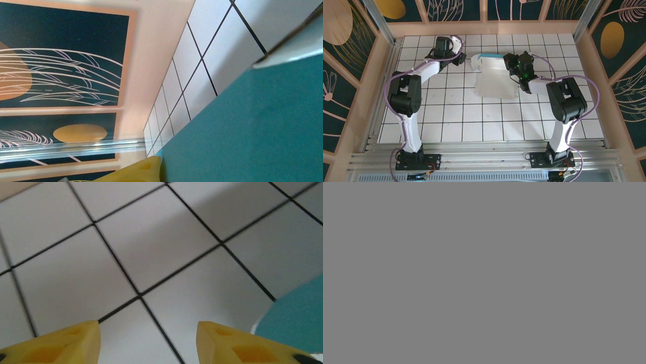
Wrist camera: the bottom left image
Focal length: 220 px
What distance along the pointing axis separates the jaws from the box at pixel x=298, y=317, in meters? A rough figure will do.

Close to 0.08 m.

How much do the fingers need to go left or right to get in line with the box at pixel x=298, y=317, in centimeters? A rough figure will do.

Around 13 cm right.

